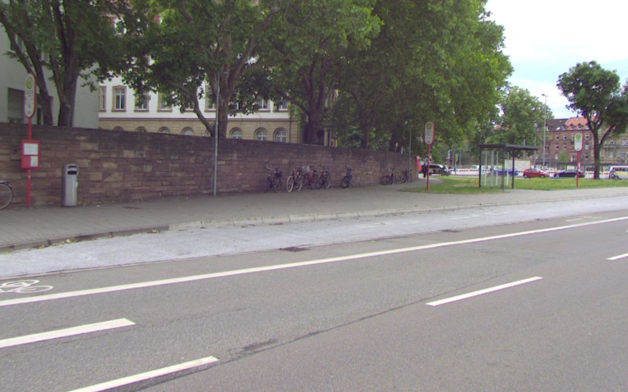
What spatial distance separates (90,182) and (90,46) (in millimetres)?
5362

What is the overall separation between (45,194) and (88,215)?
2.57 m

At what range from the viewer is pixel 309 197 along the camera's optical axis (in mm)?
21591

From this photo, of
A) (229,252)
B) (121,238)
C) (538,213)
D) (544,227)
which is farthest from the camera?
(538,213)

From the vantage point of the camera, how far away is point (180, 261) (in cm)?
934

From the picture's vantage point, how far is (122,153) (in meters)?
17.4

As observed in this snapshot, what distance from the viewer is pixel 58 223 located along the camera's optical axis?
39.7 ft

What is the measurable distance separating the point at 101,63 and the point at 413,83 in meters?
15.3

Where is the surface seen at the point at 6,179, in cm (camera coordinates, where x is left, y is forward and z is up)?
(828, 1428, 42)

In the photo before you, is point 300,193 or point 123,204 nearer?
point 123,204

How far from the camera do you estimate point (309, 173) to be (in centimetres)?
2754

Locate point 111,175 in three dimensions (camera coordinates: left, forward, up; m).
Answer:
(6.42, 17.10, 0.62)

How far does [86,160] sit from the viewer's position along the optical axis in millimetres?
16281

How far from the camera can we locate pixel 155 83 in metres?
22.4

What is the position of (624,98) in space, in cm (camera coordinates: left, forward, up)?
(-2794, 5329, 853)

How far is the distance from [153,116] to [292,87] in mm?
33107

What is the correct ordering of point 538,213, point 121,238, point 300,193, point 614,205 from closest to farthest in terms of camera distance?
point 121,238 → point 538,213 → point 300,193 → point 614,205

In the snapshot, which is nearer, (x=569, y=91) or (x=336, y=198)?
(x=336, y=198)

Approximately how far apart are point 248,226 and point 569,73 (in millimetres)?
49371

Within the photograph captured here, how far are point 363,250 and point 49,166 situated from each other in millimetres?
9647

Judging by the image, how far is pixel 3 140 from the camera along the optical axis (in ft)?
46.3

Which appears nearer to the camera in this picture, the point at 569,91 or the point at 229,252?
the point at 229,252

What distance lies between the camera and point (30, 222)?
1194cm
